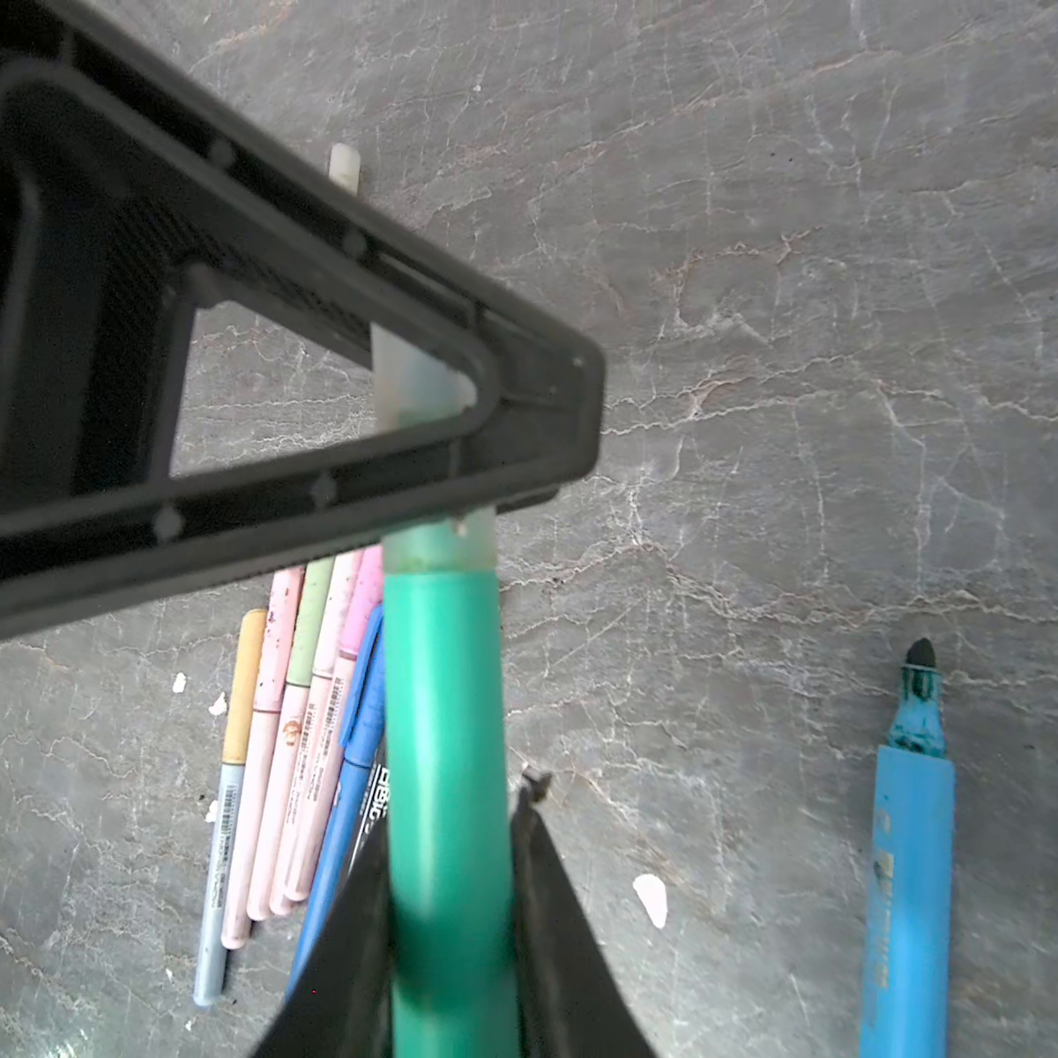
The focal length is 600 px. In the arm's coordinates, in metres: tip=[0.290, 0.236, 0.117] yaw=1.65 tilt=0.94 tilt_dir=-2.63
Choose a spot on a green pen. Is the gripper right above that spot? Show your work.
Green pen: pixel (444, 733)
Going straight down, the gripper lands at: (620, 799)
Offset right in the picture ≈ 0.015 m (as if seen from straight overhead; perspective puts the point's pixel left of the landing spot)
Offset up in the picture ≈ 0.016 m
Picture right, in the arm's axes = (cos(yaw), sin(yaw)) = (cos(1.65), sin(1.65)) = (-0.079, 0.997)
Picture up, in the arm's axes = (-sin(yaw), cos(yaw)) = (-0.997, -0.079)
Move = offset right * picture right + offset up * picture up = 0.015 * (-0.079, 0.997) + 0.016 * (-0.997, -0.079) = (-0.017, 0.014) m
Goal = tip + move = (0.290, 0.236) + (-0.017, 0.014) = (0.273, 0.250) m
Distance to move = sqrt((-0.017)^2 + 0.014^2) = 0.022 m
Lined up (within 0.02 m)? 0.022 >= 0.02, so no
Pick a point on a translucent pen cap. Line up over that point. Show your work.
Translucent pen cap: pixel (422, 384)
Going straight down, the gripper lands at: (620, 799)
Offset right in the picture ≈ 0.019 m (as if seen from straight overhead; perspective puts the point's pixel left of the landing spot)
Offset up in the picture ≈ 0.053 m
Picture right, in the arm's axes = (cos(yaw), sin(yaw)) = (cos(1.65), sin(1.65)) = (-0.079, 0.997)
Picture up, in the arm's axes = (-sin(yaw), cos(yaw)) = (-0.997, -0.079)
Move = offset right * picture right + offset up * picture up = 0.019 * (-0.079, 0.997) + 0.053 * (-0.997, -0.079) = (-0.054, 0.015) m
Goal = tip + move = (0.290, 0.236) + (-0.054, 0.015) = (0.236, 0.251) m
Distance to move = sqrt((-0.054)^2 + 0.015^2) = 0.056 m
Already lined up (within 0.02 m)? 0.056 >= 0.02, so no
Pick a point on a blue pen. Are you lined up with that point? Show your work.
Blue pen: pixel (907, 871)
Going straight down, the gripper lands at: (620, 799)
Offset right in the picture ≈ 0.067 m
Offset up in the picture ≈ -0.011 m
Picture right, in the arm's axes = (cos(yaw), sin(yaw)) = (cos(1.65), sin(1.65)) = (-0.079, 0.997)
Picture up, in the arm's axes = (-sin(yaw), cos(yaw)) = (-0.997, -0.079)
Move = offset right * picture right + offset up * picture up = 0.067 * (-0.079, 0.997) + (-0.011) * (-0.997, -0.079) = (0.006, 0.068) m
Goal = tip + move = (0.290, 0.236) + (0.006, 0.068) = (0.296, 0.304) m
Distance to move = sqrt(0.006^2 + 0.068^2) = 0.068 m
Lined up (within 0.02 m)? 0.068 >= 0.02, so no
